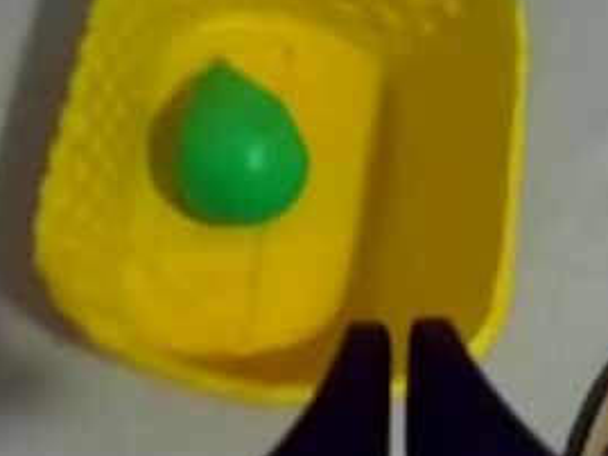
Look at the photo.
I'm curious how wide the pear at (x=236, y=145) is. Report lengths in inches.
2.4 inches
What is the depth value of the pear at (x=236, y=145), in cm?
40.1 centimeters
